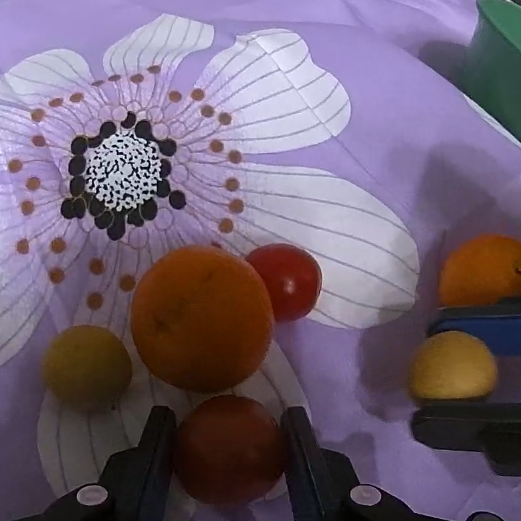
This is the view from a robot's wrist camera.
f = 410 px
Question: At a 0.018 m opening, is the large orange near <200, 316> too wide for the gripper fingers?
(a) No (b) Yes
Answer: b

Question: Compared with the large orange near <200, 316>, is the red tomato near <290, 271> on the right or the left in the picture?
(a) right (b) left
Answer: a

